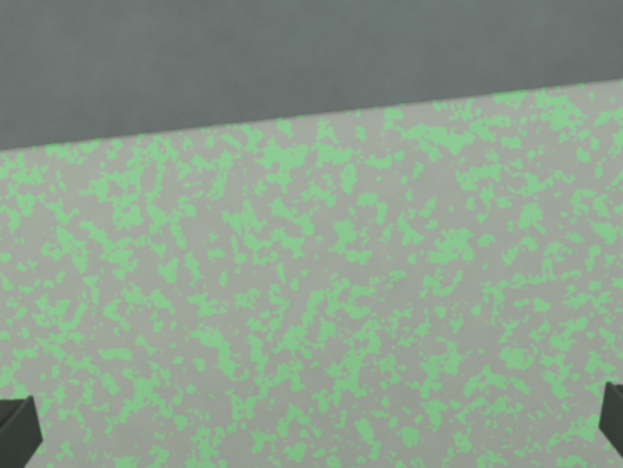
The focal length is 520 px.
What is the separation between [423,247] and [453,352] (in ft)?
0.106

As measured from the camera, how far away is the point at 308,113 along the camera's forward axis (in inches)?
6.04

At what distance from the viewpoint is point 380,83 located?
15.2 centimetres

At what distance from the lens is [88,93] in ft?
0.517

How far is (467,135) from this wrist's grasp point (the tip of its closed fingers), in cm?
9.7

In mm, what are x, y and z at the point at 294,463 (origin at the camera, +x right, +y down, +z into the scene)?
(-5, 70, 159)

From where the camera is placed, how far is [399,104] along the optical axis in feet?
0.500

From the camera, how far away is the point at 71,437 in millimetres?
164

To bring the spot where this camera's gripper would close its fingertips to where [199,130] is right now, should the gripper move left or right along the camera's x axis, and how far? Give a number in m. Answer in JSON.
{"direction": "left", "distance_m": 0.035}

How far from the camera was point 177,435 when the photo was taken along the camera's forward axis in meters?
0.161

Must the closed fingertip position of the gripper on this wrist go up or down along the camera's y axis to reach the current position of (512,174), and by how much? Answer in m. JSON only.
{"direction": "up", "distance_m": 0.047}

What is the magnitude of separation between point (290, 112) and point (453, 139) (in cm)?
4.8

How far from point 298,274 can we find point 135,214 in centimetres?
5.3

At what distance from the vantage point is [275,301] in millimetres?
157

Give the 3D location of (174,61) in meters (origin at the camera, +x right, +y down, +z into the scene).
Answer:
(-0.041, -0.051, 0.155)

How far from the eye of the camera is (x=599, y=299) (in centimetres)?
15.1

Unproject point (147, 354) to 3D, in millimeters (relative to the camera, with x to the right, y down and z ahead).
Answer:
(-50, 37, 161)

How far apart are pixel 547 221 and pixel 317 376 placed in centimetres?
8.1

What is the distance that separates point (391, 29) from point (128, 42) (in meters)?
0.078

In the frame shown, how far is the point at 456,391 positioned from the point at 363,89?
0.305ft

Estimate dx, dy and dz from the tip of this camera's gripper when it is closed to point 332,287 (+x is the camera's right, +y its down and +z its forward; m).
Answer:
(0.005, -0.014, 0.068)

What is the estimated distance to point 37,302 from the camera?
162 mm
